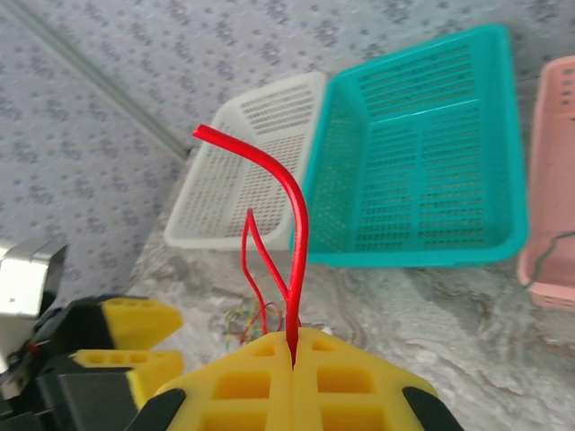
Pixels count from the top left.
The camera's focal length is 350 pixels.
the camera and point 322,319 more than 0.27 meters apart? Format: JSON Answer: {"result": true}
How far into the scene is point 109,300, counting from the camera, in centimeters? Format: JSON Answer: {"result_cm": 28.8}
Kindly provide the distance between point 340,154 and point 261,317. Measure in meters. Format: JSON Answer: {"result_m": 0.283}
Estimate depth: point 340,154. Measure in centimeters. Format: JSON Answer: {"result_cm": 56.1}
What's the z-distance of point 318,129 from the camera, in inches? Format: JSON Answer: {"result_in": 21.3}
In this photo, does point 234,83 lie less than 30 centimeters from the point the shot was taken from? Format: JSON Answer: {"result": false}
